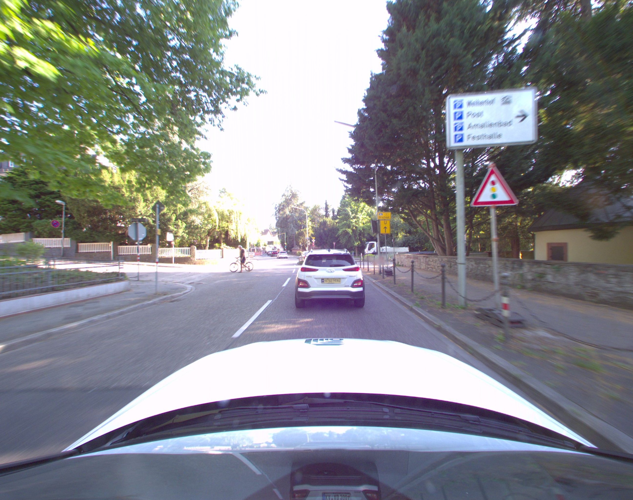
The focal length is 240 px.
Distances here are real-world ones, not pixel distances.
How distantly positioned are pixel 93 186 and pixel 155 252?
13.8 metres

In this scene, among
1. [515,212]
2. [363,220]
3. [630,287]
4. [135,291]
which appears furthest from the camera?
[363,220]

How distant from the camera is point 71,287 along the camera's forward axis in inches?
281

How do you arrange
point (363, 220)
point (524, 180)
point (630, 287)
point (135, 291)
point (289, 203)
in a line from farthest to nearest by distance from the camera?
point (289, 203) → point (363, 220) → point (524, 180) → point (135, 291) → point (630, 287)

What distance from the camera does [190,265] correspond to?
20.9 metres

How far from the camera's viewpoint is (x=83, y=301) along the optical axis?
281 inches

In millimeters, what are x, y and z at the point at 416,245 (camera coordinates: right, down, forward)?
(17014, -463, 42113)

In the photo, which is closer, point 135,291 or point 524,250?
point 135,291

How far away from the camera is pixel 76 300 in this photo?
23.1 ft

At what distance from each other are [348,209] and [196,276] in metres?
36.6

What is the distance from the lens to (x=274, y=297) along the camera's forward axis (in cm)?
752

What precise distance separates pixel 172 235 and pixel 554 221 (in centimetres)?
2572

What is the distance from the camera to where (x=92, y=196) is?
1033cm

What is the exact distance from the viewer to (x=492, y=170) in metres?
4.51

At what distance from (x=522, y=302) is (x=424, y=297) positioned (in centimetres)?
216

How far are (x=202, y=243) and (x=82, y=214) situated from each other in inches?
430

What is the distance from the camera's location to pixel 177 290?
377 inches

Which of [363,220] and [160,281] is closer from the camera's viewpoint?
[160,281]

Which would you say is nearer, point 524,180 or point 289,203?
point 524,180

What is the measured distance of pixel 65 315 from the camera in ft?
18.6

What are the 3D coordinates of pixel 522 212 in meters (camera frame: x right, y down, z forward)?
(10.00, -1.77, 11.77)

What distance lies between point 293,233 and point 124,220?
5366 centimetres

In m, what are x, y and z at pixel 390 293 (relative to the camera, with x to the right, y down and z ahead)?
(2.28, 1.46, 7.72)
